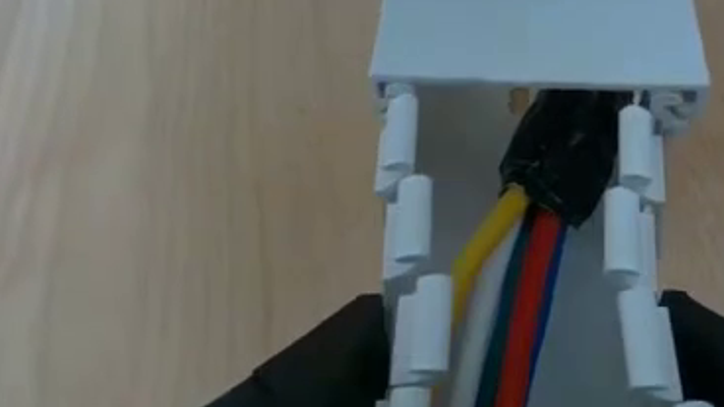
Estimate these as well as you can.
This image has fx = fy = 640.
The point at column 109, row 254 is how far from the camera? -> Around 14.5 cm
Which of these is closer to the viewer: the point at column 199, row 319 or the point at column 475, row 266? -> The point at column 475, row 266
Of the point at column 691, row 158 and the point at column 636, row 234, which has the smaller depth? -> The point at column 636, row 234
